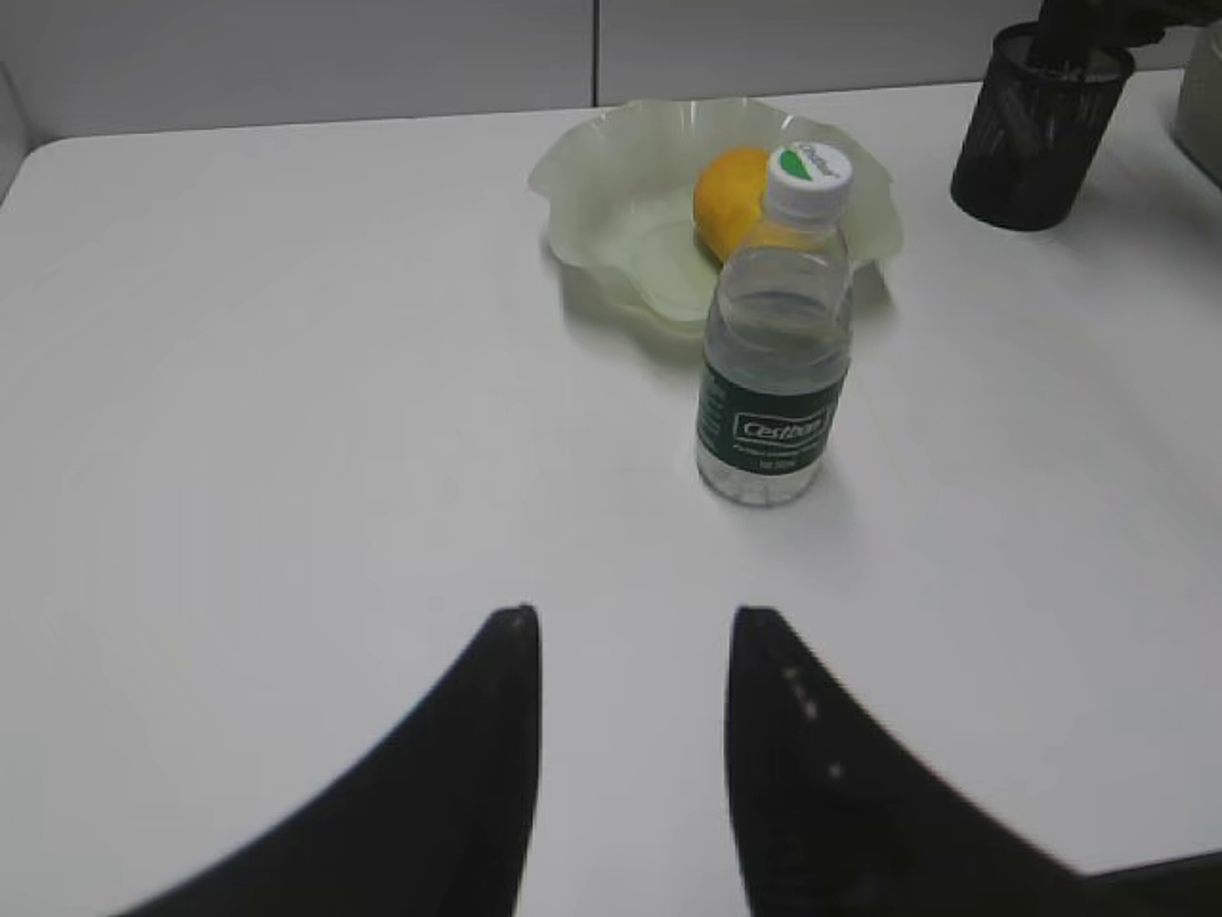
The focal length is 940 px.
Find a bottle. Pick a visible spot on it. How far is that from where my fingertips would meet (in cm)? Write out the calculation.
Where the fingertips would meet: pixel (628, 671), depth ≈ 12.0 cm
Bottle: pixel (778, 335), depth ≈ 37.2 cm
Forward = object depth - fingertip depth = 37.2 - 12.0 = 25.2 cm
Right of the fingertips ≈ 6.4 cm
Down from the fingertips ≈ -6.7 cm
Total distance = √(forward² + right² + down²) = √(25.2² + 6.4² + (-6.7)²) = 26.8 cm
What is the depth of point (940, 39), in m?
0.722
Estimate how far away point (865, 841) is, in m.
0.070
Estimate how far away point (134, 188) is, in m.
0.616
